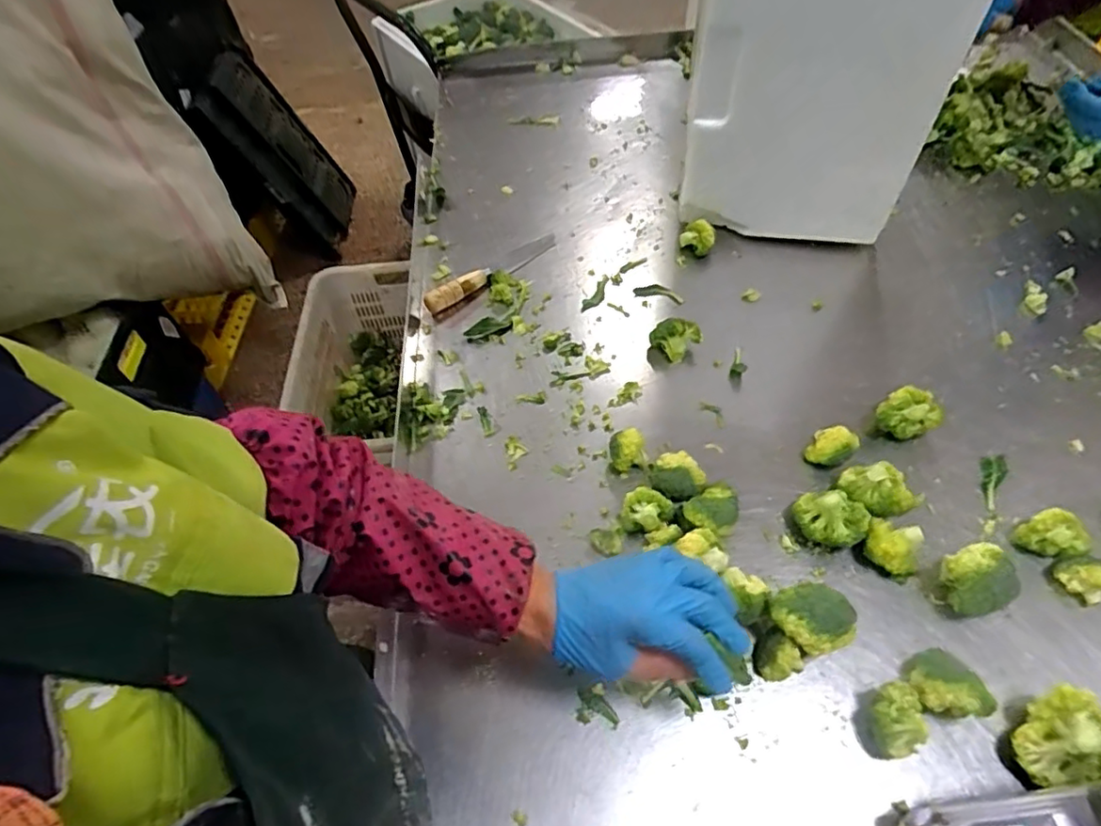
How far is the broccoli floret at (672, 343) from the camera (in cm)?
71.2
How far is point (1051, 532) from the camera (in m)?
0.548
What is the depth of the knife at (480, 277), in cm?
79.6
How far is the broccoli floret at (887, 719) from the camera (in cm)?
47.8
